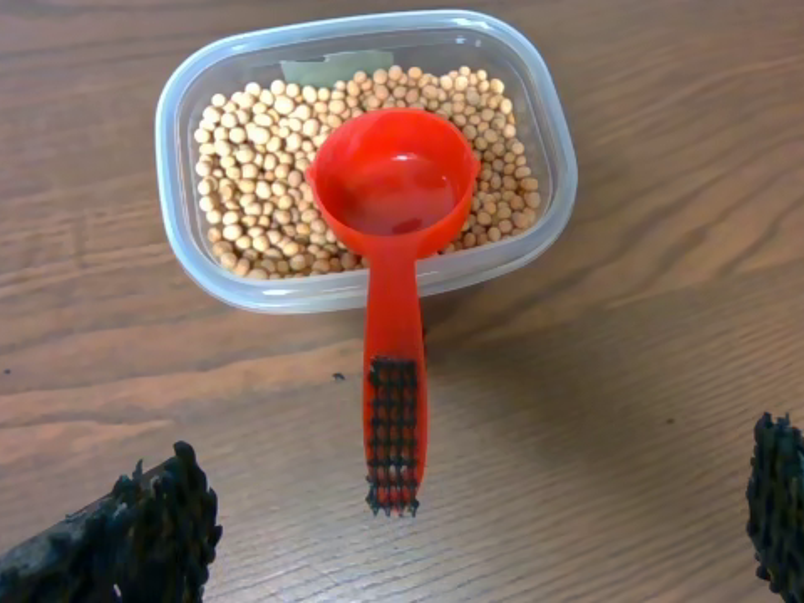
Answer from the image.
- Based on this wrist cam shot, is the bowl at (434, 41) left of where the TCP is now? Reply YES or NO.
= YES
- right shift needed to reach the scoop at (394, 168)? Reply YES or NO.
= NO
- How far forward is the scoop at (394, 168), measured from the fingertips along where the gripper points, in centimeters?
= 16.9
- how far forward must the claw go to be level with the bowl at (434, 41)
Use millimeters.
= 190
